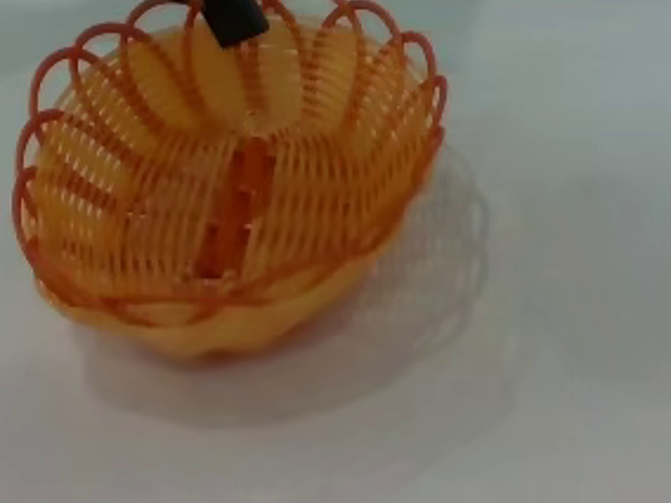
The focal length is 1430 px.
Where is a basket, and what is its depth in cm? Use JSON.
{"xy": [211, 192], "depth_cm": 50.4}
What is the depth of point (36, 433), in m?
0.421
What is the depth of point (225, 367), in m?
0.444
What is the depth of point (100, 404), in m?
0.430
